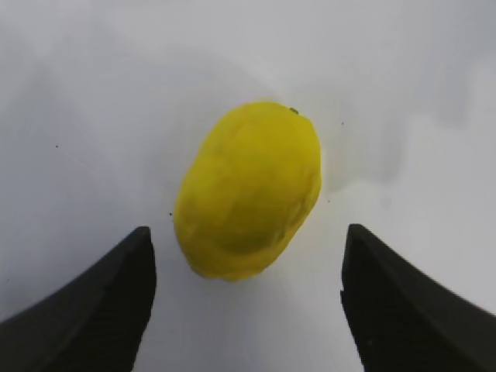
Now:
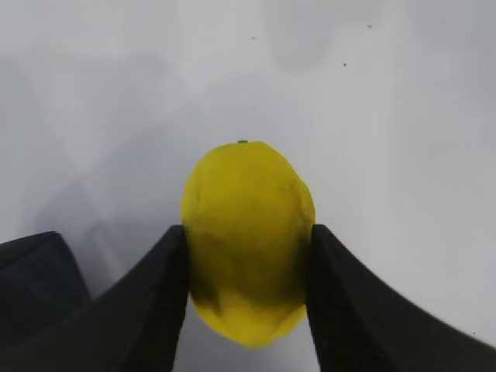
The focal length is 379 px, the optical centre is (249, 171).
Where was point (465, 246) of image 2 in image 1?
out of view
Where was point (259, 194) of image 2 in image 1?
moved
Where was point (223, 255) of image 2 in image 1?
moved
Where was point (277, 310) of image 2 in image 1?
moved
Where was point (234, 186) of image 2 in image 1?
moved
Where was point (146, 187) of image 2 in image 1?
[16, 231]
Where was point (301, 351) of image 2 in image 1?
out of view
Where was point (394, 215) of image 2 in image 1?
[433, 164]
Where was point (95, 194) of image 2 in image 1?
out of view
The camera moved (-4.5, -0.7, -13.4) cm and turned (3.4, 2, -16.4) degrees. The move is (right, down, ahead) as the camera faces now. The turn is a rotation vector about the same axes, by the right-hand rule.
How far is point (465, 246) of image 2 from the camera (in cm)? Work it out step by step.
In image 1: out of view, so can't triangulate
Depth by eye ≈ 27.3 cm
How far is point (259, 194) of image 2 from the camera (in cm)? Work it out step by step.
In image 1: it moved, so can't triangulate
Depth by eye ≈ 10.3 cm
